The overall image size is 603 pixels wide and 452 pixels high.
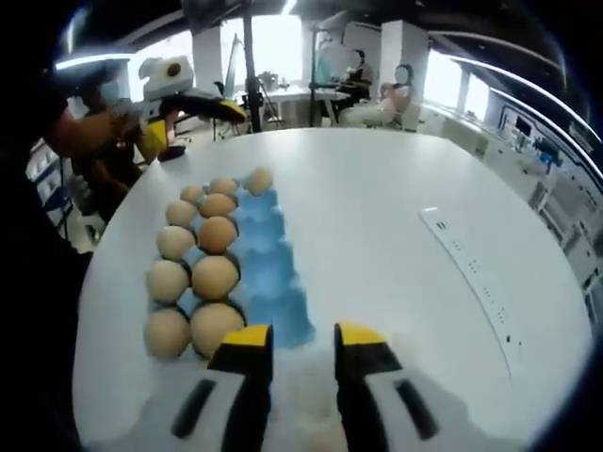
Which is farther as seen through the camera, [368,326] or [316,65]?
[316,65]

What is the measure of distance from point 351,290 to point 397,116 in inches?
83.22

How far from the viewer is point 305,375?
0.103 m

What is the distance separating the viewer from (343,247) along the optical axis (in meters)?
0.223

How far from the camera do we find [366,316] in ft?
0.537

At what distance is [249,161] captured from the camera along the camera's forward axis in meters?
0.393

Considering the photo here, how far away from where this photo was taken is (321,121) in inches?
91.21

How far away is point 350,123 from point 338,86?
49.0 cm

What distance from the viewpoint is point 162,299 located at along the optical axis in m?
0.128

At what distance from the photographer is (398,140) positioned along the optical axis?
0.532 m

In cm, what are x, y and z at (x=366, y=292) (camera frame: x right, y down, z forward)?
(6.1, 5.9, 18.2)

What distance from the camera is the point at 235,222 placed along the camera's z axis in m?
0.200

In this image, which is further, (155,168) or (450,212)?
(155,168)

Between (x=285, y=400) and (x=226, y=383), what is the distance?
0.072 m

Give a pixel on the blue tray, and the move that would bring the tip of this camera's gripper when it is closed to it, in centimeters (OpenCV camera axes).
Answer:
(266,273), offset (-4.5, -1.9, 4.3)

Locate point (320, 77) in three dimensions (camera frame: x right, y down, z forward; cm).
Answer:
(14.2, -131.8, 130.7)

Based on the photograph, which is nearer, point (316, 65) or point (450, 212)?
point (450, 212)

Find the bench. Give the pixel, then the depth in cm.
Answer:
(396, 235), 23.8 cm

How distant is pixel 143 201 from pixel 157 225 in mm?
131
